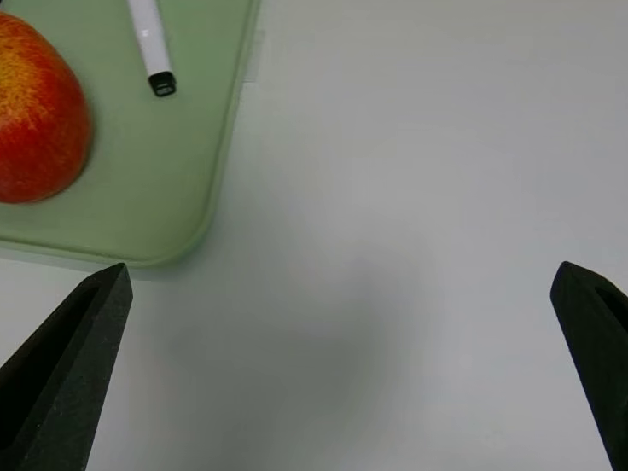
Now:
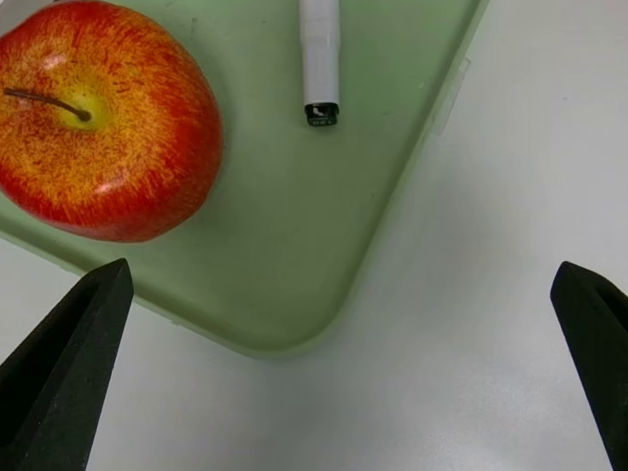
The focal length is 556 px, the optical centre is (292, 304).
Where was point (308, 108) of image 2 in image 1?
[151, 80]
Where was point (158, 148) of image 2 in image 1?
[31, 90]
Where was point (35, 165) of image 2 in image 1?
out of view
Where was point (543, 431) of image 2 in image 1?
[386, 270]
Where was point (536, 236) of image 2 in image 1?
[340, 133]
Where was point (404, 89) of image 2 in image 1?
[220, 57]
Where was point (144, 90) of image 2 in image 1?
[14, 51]
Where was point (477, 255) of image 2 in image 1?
[302, 157]
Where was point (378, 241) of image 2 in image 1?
[226, 164]
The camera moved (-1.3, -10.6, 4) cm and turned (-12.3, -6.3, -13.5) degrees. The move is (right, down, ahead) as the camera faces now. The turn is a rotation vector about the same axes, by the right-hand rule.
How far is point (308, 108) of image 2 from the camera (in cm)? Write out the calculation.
In image 1: (151, 80)
Lens distortion: small
Without the rotation = (151, 80) rotated by (12.3, 6.3, 13.5) degrees = (277, -92)
Disparity in y = -92 - 108 = -200 px
Pixels from centre = -92 - 304 = -396 px
Depth = (focal length * move down - pixels from centre * move ahead) / disparity = (556 * (-10.6) - (-396) * 4) / (-200) = (-5893.6 - (-1584)) / (-200) = -4309.6 / (-200) = 21.5 cm
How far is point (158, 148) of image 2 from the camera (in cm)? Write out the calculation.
In image 1: (31, 90)
Lens distortion: small
Without the rotation = (31, 90) rotated by (12.3, 6.3, 13.5) degrees = (150, -104)
Disparity in y = -104 - 148 = -252 px
Pixels from centre = -104 - 304 = -408 px
Depth = (focal length * move down - pixels from centre * move ahead) / disparity = (556 * (-10.6) - (-408) * 4) / (-252) = (-5893.6 - (-1632)) / (-252) = -4261.6 / (-252) = 16.9 cm
